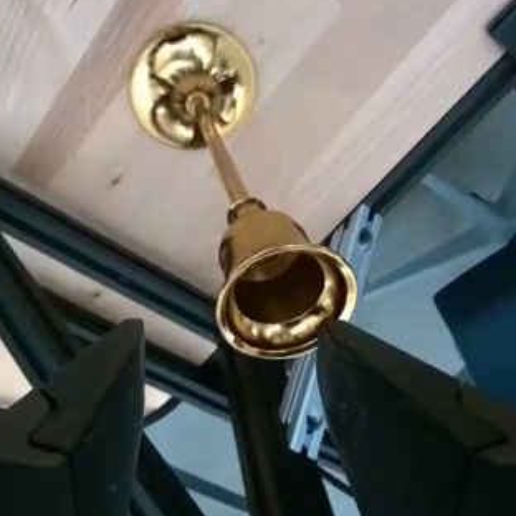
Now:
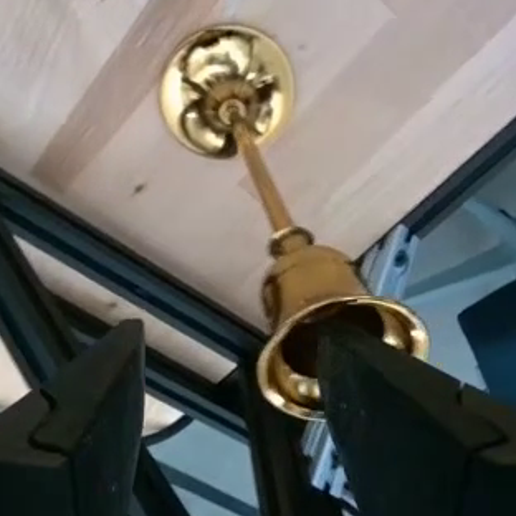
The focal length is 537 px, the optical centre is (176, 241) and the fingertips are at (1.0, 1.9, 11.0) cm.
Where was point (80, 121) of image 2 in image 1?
[56, 120]
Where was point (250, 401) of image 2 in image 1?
[230, 378]
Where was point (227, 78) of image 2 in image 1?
[192, 73]
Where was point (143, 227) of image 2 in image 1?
[121, 218]
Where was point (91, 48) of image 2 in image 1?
[64, 50]
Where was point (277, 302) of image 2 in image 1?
[230, 259]
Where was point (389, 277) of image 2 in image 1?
[354, 253]
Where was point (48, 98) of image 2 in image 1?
[26, 99]
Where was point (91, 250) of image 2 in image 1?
[74, 242]
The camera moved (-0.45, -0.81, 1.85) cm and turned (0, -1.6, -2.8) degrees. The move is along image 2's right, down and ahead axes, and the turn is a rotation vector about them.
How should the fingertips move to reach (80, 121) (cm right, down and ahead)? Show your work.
Same point in image 1: (56, 120)
Lens distortion: small
Without the rotation = (56, 120) rotated by (0, 1.6, 2.8) degrees = (78, 115)
Disparity in y = 115 - 121 = -6 px, too small to triangulate
Estimated depth ~ 28.4 cm
Right of the camera = (x - centre x) * depth / focal length = (80 - 176) * 28.4 / 537 = -5.1 cm
Down from the camera = (y - centre y) * depth / focal length = (121 - 241) * 28.4 / 537 = -6.3 cm
From the fingertips = (right, down, depth) - fingertips = (-5.1, -6.3, 28.4) - (1.0, 1.9, 11.0) = (-6.1, -8.2, 17.4) cm
If I closed now, would that point be between the fingertips? no
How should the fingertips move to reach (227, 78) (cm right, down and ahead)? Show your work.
Same point in image 1: (192, 73)
Lens distortion: small
Without the rotation = (192, 73) rotated by (0, 1.6, 2.8) degrees = (215, 74)
Disparity in x = 215 - 227 = -12 px
Pixels from centre = 215 - 176 = 39 px
Depth = (focal length * move right - pixels from centre * move ahead) / disparity = (537 * (-0.45) - 39 * 1.85) / (-12) = (-241.65 - 72.15) / (-12) = -313.8 / (-12) = 26.2 cm
Right of the camera = (x - centre x) * depth / focal length = (227 - 176) * 26.2 / 537 = 2.5 cm
Down from the camera = (y - centre y) * depth / focal length = (78 - 241) * 26.2 / 537 = -8.0 cm
From the fingertips = (right, down, depth) - fingertips = (2.5, -8.0, 26.2) - (1.0, 1.9, 11.0) = (1.5, -9.9, 15.2) cm
If I closed now, would that point be between the fingertips? no
